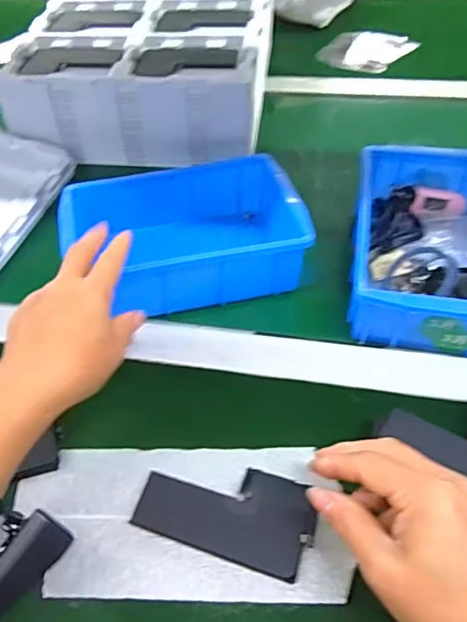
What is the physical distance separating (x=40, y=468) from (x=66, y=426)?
4.0 cm

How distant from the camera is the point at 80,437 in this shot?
38.8 cm

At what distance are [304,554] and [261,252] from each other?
22.8 centimetres

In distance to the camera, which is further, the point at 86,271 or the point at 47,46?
the point at 47,46

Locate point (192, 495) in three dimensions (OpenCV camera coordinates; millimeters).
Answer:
(-28, 124, 363)

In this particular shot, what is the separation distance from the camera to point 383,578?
0.897 ft

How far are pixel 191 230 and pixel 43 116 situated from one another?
8.66 inches

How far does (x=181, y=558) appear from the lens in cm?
33.9

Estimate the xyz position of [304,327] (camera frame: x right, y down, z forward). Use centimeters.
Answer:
(6.2, 1.5, 50.2)

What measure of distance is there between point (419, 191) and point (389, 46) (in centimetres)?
36.3

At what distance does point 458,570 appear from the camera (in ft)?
0.865

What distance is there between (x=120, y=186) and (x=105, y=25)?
27.4 centimetres

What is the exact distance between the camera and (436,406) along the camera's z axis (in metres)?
0.411

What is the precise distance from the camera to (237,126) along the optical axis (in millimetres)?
584

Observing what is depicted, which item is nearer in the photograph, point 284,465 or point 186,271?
point 284,465

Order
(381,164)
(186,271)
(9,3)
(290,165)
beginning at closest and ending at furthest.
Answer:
(186,271), (381,164), (290,165), (9,3)

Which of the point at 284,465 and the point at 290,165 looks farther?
the point at 290,165

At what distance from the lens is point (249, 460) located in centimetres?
38.5

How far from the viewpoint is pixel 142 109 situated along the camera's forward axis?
0.576m

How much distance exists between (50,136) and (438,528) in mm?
544

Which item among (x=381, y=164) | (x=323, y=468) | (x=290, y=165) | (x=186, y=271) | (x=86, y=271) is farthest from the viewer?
(x=290, y=165)

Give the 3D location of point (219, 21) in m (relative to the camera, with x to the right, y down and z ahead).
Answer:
(-0.019, -0.344, 0.656)

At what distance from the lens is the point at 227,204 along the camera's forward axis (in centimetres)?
54.1
